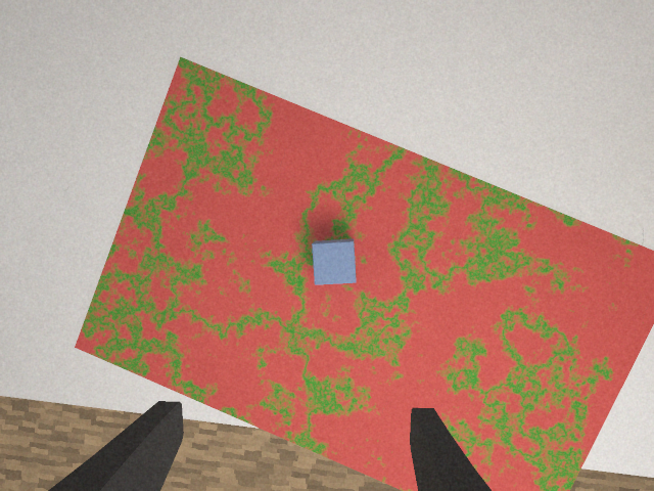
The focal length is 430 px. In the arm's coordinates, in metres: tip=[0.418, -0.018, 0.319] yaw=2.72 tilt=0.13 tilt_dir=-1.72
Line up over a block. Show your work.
Block: at (334, 262)
Where the gripper would land: (338, 270)
Error right in the picture ≈ -0.004 m
Error up in the picture ≈ 0.007 m
Picture right, in the arm's axes = (cos(yaw), sin(yaw)) = (cos(2.72), sin(2.72)) = (-0.912, 0.409)
Picture up, in the arm's axes = (-sin(yaw), cos(yaw)) = (-0.409, -0.912)
Move = error right × picture right + error up × picture up = -0.004 × (-0.912, 0.409) + 0.007 × (-0.409, -0.912) = (0.001, -0.008) m
New position = tip + move = (0.418, -0.018) + (0.001, -0.008) = (0.419, -0.026) m
Distance to move = √(0.001² + (-0.008)²) = 0.008 m
Lined up before moving (within 0.02 m)? 0.008 < 0.02, so yes
